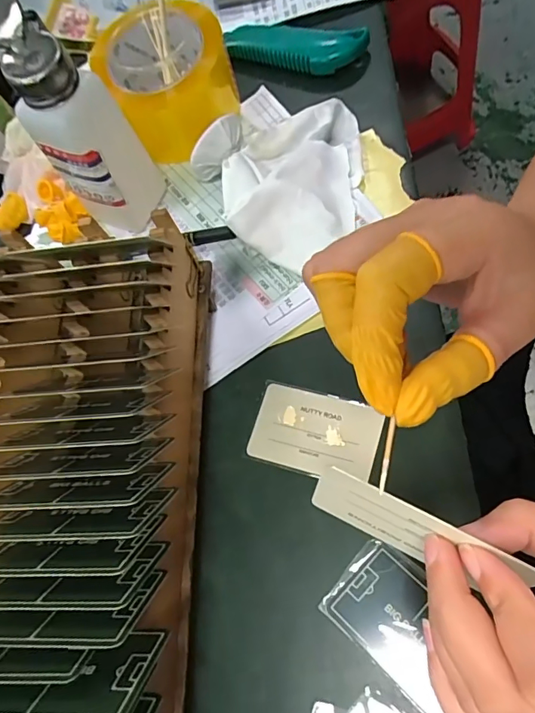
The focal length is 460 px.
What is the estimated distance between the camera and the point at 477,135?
4.187ft

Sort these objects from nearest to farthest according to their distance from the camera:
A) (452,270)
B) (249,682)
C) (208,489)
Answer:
(452,270)
(249,682)
(208,489)

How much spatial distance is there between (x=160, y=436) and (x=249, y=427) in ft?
0.198

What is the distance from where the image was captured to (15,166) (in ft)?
1.498

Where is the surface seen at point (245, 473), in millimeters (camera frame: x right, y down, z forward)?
(-14, 82, 304)

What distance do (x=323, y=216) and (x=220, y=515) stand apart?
231 millimetres

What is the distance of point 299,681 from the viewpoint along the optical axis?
0.246m

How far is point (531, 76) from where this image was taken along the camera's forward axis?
4.463 feet

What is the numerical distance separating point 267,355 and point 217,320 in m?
0.051

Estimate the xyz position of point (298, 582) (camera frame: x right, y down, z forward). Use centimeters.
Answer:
(2.0, 14.3, 26.9)

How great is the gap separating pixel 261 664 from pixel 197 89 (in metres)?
0.415

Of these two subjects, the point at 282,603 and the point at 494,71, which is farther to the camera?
the point at 494,71

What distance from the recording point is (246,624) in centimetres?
26.1

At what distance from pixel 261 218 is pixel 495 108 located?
1.263 m

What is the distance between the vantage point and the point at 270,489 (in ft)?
0.973

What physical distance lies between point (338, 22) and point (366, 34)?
32mm

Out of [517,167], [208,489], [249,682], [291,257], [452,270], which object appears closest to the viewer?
[452,270]

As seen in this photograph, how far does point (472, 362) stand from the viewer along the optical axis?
0.162 meters

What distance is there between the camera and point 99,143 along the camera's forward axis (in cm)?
37.1

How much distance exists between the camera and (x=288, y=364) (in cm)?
33.4

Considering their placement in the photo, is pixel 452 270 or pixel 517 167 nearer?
pixel 452 270

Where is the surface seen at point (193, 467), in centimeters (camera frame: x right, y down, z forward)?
(-4.7, 7.5, 29.4)

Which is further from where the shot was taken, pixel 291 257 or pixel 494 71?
pixel 494 71
